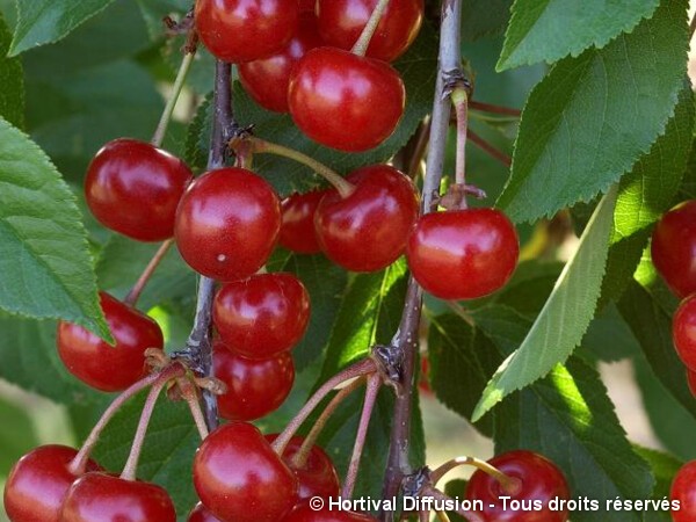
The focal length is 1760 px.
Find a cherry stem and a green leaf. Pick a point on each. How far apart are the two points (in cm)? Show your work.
Cherry stem: at (361, 434), depth ~ 33.5 cm
Green leaf: at (559, 313), depth ~ 34.6 cm
Gap in the image plane ~ 4.5 cm
Depth gap = 34.6 - 33.5 = 1.1 cm
Total distance = sqrt(gap in the image plane**2 + depth gap**2) = sqrt(4.5**2 + 1.1**2) = 4.6 cm
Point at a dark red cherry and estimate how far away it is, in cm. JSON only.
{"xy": [346, 99], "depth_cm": 33.5}
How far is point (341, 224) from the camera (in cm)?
36.3
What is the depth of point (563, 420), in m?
0.412
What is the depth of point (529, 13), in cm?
31.5
